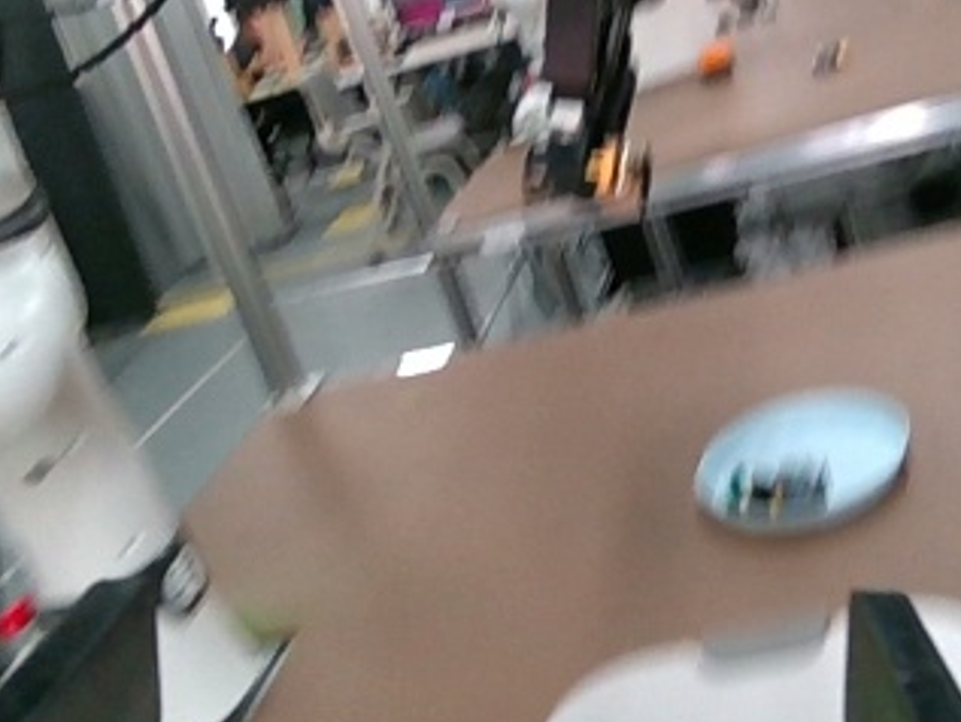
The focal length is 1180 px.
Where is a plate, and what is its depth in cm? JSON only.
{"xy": [807, 462], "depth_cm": 99.4}
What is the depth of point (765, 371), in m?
1.226
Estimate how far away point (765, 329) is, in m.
1.329
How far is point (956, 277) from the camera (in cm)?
130.9
